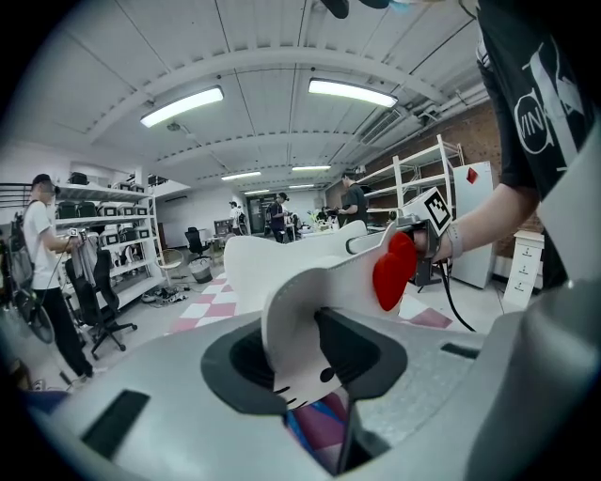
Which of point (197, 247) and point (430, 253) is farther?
point (197, 247)

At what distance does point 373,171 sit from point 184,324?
491.2 cm

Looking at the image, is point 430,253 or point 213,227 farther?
point 213,227

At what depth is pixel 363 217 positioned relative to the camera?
1791mm

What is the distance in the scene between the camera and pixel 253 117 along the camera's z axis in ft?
6.680

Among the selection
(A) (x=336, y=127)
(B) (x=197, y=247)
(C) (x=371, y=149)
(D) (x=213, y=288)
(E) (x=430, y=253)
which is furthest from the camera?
(B) (x=197, y=247)

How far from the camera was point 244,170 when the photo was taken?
455.0cm

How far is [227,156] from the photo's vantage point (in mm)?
3282

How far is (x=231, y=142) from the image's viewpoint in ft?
8.678

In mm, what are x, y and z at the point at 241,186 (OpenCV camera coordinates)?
(-2158, -1966, 4768)

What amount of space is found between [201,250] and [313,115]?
188.94 inches

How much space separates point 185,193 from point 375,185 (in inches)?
264.89

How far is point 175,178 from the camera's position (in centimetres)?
358.7

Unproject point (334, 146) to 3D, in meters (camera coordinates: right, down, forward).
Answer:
(0.937, -2.642, 3.466)

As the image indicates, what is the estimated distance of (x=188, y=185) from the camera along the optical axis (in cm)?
415.2

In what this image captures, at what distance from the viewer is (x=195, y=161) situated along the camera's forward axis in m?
3.028

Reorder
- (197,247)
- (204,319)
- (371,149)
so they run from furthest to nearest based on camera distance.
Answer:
(197,247) → (371,149) → (204,319)

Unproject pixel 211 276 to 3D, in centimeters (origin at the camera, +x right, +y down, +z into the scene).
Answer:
(-186.1, 75.8, 264.3)

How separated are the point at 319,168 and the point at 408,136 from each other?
2.870 metres

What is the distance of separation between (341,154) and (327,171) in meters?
0.899

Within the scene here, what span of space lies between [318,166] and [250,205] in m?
2.752

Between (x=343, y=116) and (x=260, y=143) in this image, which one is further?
(x=260, y=143)

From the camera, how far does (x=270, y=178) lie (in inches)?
187.09
